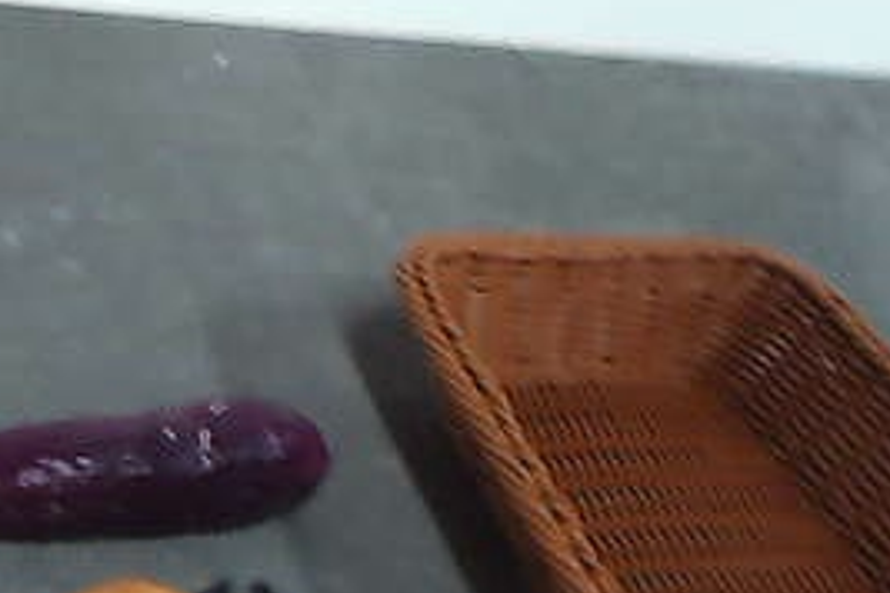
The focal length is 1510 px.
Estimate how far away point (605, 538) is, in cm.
55.5
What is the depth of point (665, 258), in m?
0.618
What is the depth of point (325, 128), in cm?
78.4
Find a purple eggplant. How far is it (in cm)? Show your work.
Location: (228, 461)
Endpoints: (66, 420), (79, 536)
Size in pixels = sqrt((79 - 66)^2 + (536 - 420)^2) = 117 px
Physical size ≈ 3.8 cm
Depth = focal length * physical size / size in pixels = 1510 * 3.8 / 117 = 49.0 cm
